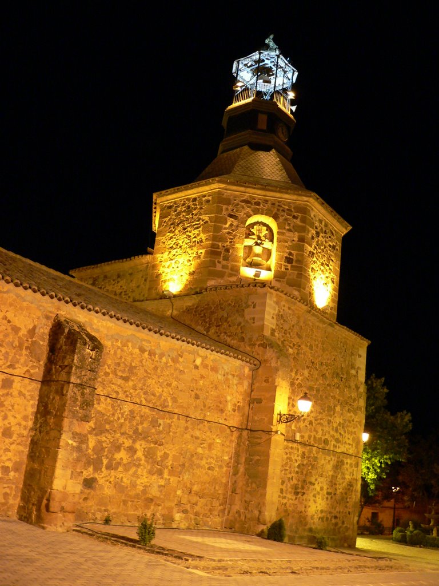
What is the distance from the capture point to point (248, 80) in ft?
73.5

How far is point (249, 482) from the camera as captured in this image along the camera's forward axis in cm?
1447

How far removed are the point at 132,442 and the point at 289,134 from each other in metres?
13.7

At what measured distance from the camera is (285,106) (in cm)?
2188

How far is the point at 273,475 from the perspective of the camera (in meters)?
14.5

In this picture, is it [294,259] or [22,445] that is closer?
[22,445]

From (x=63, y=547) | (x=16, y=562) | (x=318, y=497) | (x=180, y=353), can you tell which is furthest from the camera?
(x=318, y=497)

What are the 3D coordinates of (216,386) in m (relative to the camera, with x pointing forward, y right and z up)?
(14.37, -0.06, -2.27)

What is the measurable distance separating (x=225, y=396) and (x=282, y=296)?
10.6 ft

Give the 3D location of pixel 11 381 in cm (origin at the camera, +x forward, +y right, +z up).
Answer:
(1042, -365, -155)

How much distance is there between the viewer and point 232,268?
17.3 meters

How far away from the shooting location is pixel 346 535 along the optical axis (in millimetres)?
17516

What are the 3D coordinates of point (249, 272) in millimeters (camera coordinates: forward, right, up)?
(17422, 882, 613)

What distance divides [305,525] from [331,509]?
1.50 meters

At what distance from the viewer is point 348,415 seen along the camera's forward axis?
717 inches

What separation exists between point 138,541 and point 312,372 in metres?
8.66

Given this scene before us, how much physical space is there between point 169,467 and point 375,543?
37.6 feet

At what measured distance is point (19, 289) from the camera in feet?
35.1

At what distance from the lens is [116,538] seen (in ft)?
30.9

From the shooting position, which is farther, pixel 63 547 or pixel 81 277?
pixel 81 277

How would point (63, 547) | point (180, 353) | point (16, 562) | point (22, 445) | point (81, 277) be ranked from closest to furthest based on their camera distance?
1. point (16, 562)
2. point (63, 547)
3. point (22, 445)
4. point (180, 353)
5. point (81, 277)

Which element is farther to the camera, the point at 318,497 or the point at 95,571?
the point at 318,497

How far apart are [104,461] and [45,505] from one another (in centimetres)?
193
